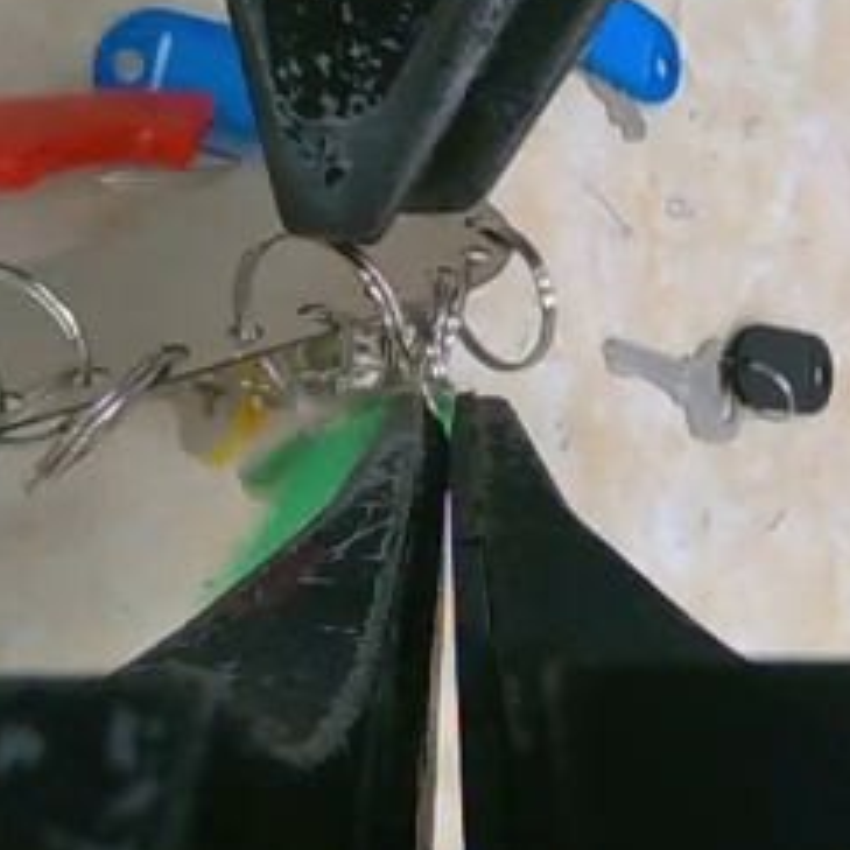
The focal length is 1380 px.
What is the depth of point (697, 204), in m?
0.35
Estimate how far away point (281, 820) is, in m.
0.04
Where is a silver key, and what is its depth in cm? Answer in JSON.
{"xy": [690, 383], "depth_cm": 34.4}
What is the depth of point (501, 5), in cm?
12.2
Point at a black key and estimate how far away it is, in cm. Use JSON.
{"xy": [778, 365], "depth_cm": 35.9}
